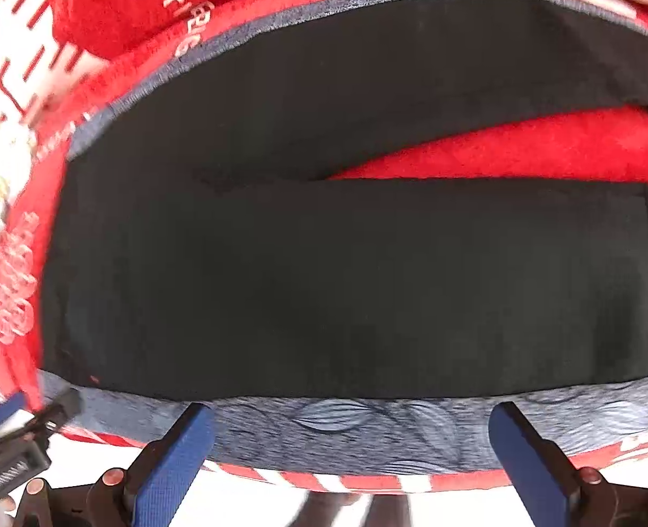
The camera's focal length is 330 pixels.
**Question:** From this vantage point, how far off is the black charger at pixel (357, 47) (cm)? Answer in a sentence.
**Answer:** I don't see the black charger anywhere in the frame.

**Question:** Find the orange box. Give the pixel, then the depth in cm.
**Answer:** I can't answer that: there isn't an orange box in the photo.

